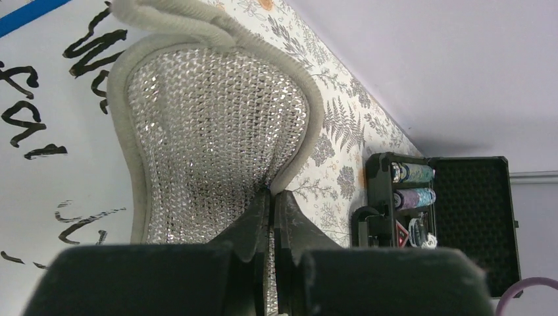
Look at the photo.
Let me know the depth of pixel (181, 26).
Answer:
Roughly 11.3 cm.
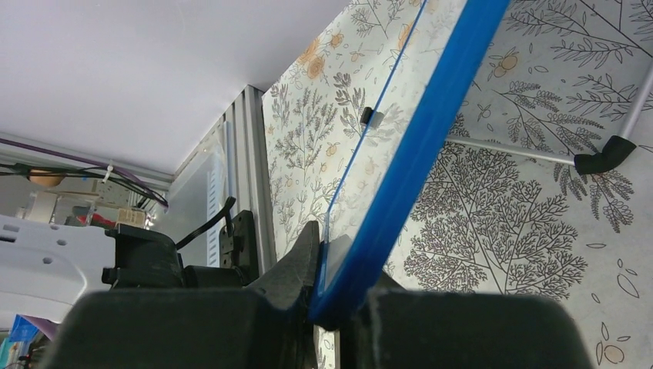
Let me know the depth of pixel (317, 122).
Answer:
Roughly 36.0 cm.
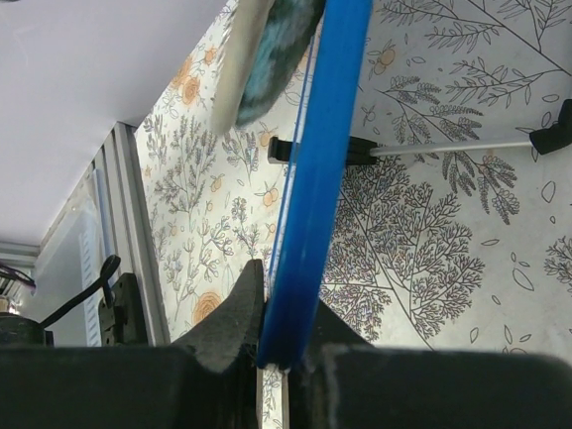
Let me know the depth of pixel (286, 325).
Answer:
Roughly 7.2 cm.
